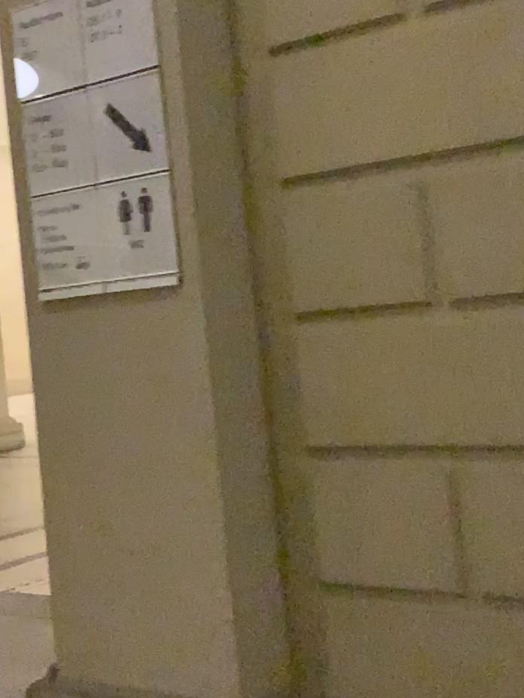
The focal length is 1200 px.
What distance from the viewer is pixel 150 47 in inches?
98.6

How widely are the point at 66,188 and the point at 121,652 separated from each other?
1.04 metres

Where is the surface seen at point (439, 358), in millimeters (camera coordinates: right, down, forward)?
(343, 17, 2341)

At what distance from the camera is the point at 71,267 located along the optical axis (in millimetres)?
2679

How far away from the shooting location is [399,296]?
2.38 metres

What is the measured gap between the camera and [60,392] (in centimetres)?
272

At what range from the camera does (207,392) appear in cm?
249

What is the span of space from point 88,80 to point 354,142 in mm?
625

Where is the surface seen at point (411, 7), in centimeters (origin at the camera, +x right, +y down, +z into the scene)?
(29, -66, 230)

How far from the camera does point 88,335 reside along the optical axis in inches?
105

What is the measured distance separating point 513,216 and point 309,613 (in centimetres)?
94

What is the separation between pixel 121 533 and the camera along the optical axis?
105 inches

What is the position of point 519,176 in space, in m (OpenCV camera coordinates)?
(0.47, -0.32, 2.21)

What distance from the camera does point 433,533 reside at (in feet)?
7.81

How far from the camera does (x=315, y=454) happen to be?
8.30 ft
